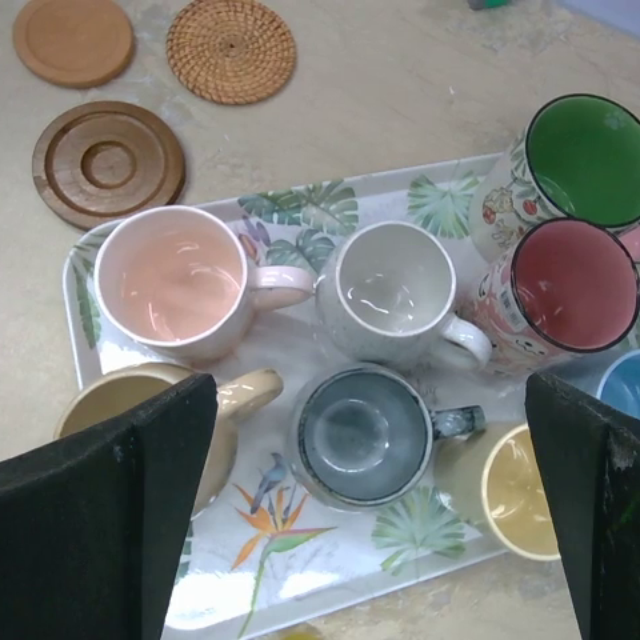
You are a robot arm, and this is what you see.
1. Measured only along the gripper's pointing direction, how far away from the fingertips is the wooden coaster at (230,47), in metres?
about 0.385 m
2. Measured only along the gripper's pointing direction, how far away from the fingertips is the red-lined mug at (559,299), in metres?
about 0.178 m
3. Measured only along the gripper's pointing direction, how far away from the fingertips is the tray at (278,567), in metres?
about 0.016 m
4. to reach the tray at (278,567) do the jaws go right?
no
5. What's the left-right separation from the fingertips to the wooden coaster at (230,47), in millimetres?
left 122 mm
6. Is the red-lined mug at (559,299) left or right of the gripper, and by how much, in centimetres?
right 13.9 cm
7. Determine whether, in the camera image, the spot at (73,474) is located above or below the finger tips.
below
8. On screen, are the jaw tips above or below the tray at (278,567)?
above
